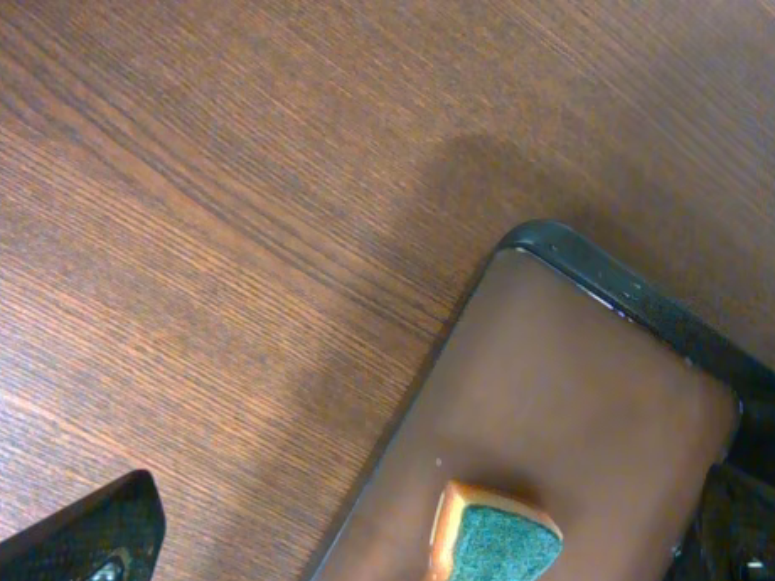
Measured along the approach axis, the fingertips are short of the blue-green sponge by ninety-eight millimetres.
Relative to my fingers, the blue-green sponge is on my right.
